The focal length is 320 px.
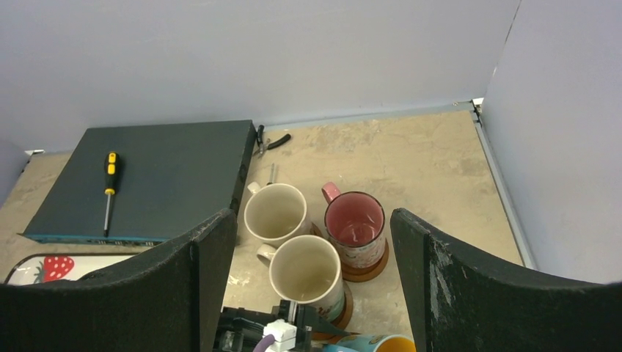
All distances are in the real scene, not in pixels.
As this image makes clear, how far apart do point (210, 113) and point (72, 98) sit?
0.31m

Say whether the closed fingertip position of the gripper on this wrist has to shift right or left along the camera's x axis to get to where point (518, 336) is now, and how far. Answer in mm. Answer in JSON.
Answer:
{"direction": "right", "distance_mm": 40}

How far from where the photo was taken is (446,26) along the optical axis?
1.858ft

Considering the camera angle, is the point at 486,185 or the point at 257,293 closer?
the point at 257,293

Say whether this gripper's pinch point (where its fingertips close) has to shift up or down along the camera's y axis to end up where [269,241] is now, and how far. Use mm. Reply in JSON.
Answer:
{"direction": "down", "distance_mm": 69}

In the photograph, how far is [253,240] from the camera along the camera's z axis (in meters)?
0.60

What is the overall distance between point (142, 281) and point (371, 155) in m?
0.62

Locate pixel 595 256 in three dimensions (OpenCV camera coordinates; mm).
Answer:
(351, 95, 397)

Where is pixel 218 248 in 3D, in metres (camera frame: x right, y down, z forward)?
(-0.038, 0.026, 0.122)

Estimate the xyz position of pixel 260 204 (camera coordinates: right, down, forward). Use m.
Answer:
(-0.086, 0.036, 0.491)

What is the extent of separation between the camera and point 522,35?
1.730 ft

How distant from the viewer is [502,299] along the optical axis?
0.06 meters

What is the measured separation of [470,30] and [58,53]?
30.98 inches

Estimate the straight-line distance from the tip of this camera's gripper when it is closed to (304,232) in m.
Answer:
0.32

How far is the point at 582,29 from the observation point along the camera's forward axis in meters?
0.39

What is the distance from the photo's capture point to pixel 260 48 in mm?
605

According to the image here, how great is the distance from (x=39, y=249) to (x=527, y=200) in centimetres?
97.2

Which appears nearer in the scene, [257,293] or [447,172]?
[257,293]

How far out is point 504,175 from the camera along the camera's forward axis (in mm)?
622

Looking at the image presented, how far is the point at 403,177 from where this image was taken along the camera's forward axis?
0.63m

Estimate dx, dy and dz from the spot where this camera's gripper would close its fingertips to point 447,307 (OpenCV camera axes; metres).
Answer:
(0.037, 0.019, -0.063)

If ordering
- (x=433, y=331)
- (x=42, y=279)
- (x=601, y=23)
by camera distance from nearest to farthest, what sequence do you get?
(x=433, y=331), (x=601, y=23), (x=42, y=279)

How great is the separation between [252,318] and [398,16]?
20.75 inches

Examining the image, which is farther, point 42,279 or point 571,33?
point 42,279

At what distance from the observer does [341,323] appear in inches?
19.49

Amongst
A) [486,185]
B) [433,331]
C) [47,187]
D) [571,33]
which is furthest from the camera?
[47,187]

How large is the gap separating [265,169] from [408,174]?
0.979ft
